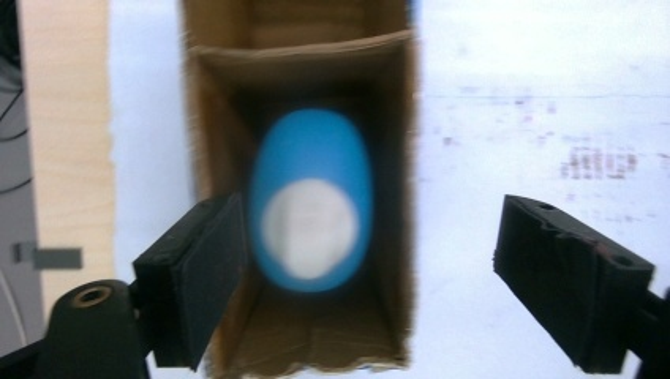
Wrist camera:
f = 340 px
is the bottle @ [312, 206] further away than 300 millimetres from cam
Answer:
Nope
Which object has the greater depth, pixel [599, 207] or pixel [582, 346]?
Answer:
I think pixel [599, 207].
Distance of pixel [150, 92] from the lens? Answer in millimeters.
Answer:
Depth: 310 millimetres.
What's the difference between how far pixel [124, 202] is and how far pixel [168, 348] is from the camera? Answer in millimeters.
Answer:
249 millimetres behind.
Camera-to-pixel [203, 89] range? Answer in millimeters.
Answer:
Maybe 152 millimetres.
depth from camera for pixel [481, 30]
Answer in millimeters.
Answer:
It's 310 millimetres away.
